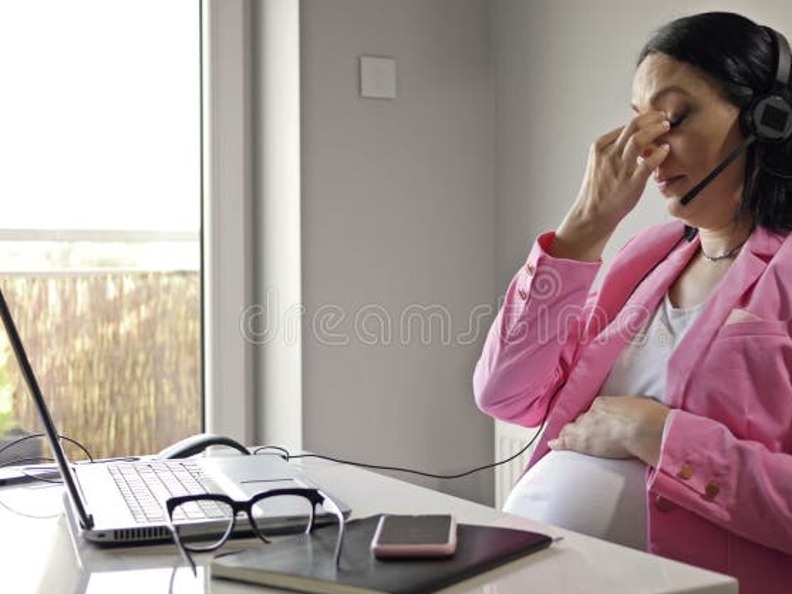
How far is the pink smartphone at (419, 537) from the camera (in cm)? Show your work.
Opposite edges: (372, 537), (457, 537)
Physical span across the view: about 6.5 cm
Span in the image = 457 - 372 = 85 px
Focal length: about 1120 px
Distance from the camera = focal length * physical span / span in the image = 1120 * 6.5 / 85 = 85.6 cm
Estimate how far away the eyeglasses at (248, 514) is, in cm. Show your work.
Opposite edges: (171, 536), (344, 516)
Physical span across the view: about 15.0 cm
Span in the image = sqrt((344 - 171)^2 + (536 - 516)^2) = 174 px
Distance from the camera = focal length * physical span / span in the image = 1120 * 15.0 / 174 = 96.6 cm
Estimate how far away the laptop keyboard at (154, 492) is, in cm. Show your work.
Opposite edges: (117, 492), (218, 488)
Physical span across the view: about 10.4 cm
Span in the image = sqrt((218 - 117)^2 + (492 - 488)^2) = 101 px
Distance from the camera = focal length * physical span / span in the image = 1120 * 10.4 / 101 = 115.3 cm
